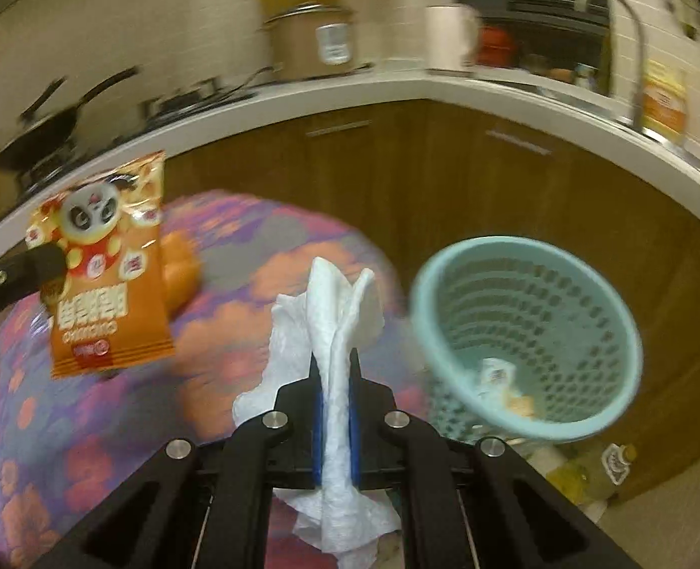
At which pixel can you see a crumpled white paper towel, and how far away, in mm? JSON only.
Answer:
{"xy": [332, 321], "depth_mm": 111}

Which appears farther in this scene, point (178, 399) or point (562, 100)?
point (562, 100)

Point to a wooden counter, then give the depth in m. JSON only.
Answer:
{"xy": [437, 170], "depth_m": 0.742}

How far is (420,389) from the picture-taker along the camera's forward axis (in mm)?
220

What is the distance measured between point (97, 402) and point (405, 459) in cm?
24.4

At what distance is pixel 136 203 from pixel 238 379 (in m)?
0.127

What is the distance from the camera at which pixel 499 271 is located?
15.42 inches

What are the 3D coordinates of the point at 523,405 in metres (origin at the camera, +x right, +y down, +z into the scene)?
(0.276, 0.189, 0.406)

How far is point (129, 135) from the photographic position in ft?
1.478

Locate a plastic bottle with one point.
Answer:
[593, 472]

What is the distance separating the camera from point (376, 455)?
0.069 meters

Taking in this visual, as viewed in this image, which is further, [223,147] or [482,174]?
[482,174]

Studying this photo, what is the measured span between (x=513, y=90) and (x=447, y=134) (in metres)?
0.202

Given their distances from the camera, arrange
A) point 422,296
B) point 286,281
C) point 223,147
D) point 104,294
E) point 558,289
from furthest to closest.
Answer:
point 223,147, point 558,289, point 422,296, point 286,281, point 104,294

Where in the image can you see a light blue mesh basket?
[528,331]

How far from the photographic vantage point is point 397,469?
0.214 ft

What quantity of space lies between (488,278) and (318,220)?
242 mm

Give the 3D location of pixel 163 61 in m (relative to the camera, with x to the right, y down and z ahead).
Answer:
(-0.604, -0.740, 0.681)

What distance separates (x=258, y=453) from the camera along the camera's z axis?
63mm

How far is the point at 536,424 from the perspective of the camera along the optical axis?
0.621 ft

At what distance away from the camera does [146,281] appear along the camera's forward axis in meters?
0.114
